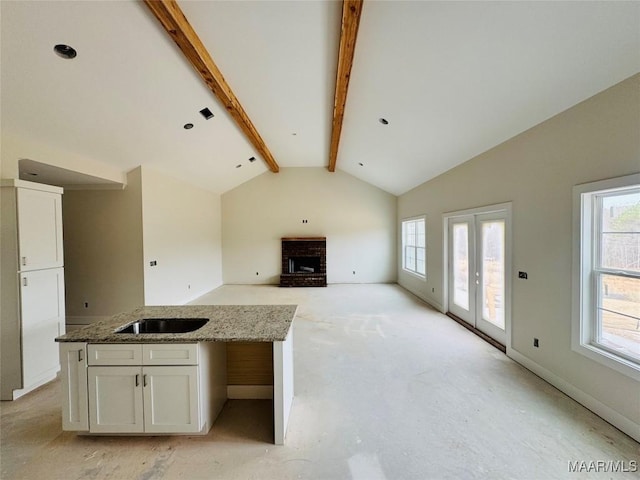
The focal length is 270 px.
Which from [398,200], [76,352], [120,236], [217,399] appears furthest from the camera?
[398,200]

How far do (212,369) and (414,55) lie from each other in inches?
132

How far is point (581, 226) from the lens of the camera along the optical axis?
2385 mm

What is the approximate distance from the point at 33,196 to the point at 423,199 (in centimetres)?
631

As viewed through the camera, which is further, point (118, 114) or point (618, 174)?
point (118, 114)

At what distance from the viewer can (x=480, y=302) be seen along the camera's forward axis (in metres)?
4.11

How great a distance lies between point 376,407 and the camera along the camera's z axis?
2389 millimetres

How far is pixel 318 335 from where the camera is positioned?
409 centimetres

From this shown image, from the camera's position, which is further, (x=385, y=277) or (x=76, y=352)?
(x=385, y=277)

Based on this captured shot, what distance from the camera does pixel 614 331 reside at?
2213mm

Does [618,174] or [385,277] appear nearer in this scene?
[618,174]

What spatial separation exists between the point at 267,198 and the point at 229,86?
473cm

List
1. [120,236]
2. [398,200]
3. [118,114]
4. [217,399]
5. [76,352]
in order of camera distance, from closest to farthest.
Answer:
[76,352] → [217,399] → [118,114] → [120,236] → [398,200]

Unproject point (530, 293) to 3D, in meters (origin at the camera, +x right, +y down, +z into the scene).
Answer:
(2.30, 0.58, 2.98)

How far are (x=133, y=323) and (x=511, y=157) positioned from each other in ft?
14.0

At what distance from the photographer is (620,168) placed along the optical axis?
206 centimetres

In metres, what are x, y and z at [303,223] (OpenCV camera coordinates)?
(-0.51, -0.51, 8.45)

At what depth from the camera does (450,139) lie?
3.91 metres

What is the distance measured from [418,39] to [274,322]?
2.77 meters

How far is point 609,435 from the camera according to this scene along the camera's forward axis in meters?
2.01

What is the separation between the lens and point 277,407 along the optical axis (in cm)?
197

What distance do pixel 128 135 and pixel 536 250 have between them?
5310mm

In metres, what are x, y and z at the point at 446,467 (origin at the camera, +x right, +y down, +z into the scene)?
(0.82, 1.47, 1.76)
